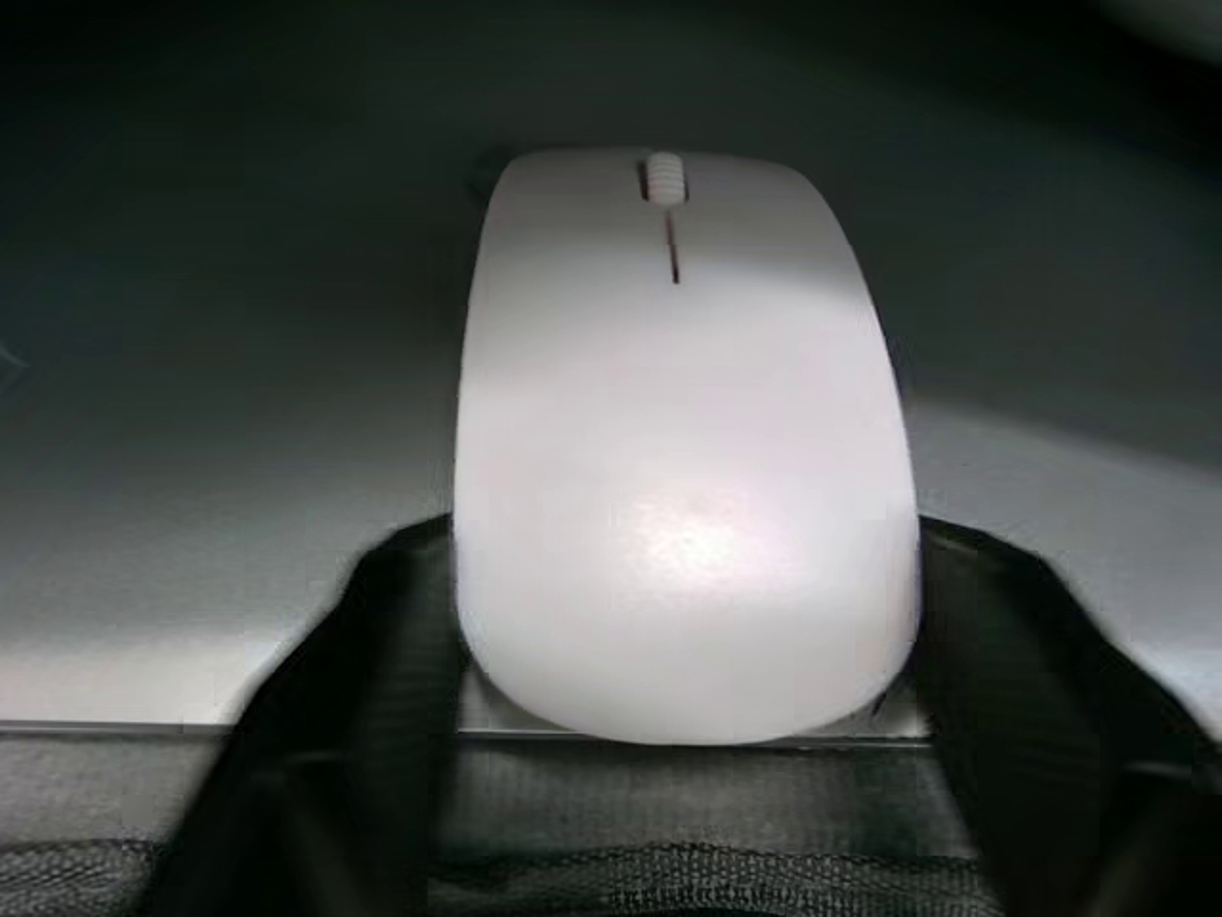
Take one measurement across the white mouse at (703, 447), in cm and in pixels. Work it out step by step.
True size: about 4.7 cm
Edge pixels: (457, 447), (905, 447)
Size in the image = 905 - 457 = 448 px
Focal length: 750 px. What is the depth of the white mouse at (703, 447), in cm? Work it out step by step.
Depth = focal length * true size / size in the image = 750 * 4.7 / 448 = 7.9 cm
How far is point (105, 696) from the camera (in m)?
0.082
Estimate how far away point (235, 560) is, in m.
0.091
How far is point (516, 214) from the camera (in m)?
0.095
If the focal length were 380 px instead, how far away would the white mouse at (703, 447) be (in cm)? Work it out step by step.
Depth = focal length * true size / size in the image = 380 * 4.7 / 448 = 4.0 cm
